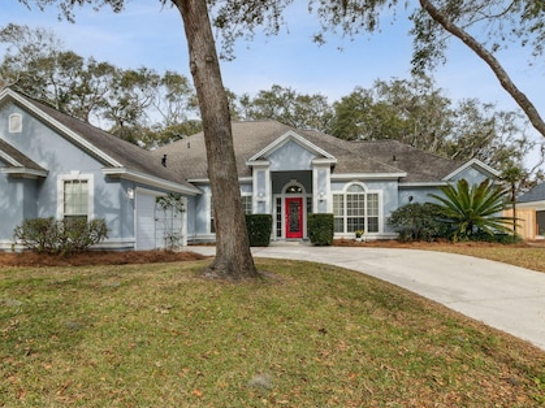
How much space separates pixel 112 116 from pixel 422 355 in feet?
108

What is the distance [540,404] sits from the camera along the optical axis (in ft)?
11.1

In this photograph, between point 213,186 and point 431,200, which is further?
point 431,200

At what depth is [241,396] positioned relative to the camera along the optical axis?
3.03 meters

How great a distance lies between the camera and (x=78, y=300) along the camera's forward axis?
4851 mm

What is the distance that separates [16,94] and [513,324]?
1454cm

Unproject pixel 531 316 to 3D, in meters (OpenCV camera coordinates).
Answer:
(4.27, 1.87, 6.14)

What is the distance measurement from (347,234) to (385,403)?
14.7m

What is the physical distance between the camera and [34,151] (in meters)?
12.0

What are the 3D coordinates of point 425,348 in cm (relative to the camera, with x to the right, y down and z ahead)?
(176, 168, 424)

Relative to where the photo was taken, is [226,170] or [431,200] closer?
[226,170]

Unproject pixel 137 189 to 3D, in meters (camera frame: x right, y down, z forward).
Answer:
(-4.52, -0.48, 12.29)

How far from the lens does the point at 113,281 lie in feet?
19.6

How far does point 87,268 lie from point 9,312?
382cm

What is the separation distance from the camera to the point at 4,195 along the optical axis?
11.3 m

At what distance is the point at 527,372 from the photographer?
3966 mm

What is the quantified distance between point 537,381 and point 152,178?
1179 cm

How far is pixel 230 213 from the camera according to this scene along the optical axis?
5947 millimetres

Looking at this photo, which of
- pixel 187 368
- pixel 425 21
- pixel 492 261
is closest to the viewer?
pixel 187 368

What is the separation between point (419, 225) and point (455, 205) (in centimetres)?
164

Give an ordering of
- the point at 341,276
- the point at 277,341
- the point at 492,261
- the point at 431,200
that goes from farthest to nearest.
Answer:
the point at 431,200
the point at 492,261
the point at 341,276
the point at 277,341

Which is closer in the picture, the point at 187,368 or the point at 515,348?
the point at 187,368

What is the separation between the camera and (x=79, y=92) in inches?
1190
